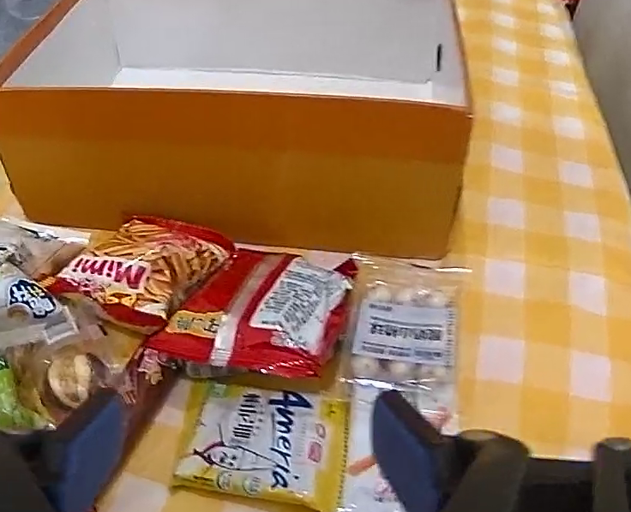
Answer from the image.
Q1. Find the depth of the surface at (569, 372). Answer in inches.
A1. 13.5 inches

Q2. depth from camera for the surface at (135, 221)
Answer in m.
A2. 0.396 metres

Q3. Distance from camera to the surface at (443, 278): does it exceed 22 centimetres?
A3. Yep

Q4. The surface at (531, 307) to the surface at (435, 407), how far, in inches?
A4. 3.9 inches

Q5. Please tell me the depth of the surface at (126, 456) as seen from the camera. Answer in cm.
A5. 30.6 centimetres

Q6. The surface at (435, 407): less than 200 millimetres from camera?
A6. Nope

